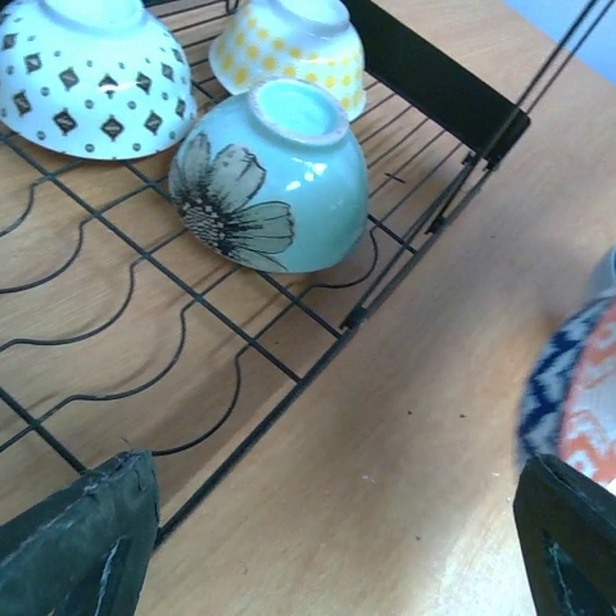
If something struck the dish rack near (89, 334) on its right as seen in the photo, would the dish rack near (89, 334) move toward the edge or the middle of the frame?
The edge
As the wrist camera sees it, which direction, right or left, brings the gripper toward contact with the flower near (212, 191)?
Left
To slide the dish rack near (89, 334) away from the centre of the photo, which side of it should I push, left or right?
Right
